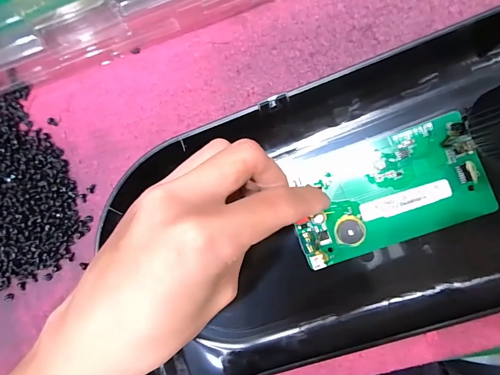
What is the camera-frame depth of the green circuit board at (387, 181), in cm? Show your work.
Edges: (295, 229), (483, 167)
Physical size across the view: about 11.5 cm
Apparent size = sqrt((483 - 295)^2 + (229 - 167)^2) = 198 px
Focal length: about 340 px
Distance = focal length * physical size / apparent size = 340 * 11.5 / 198 = 19.7 cm
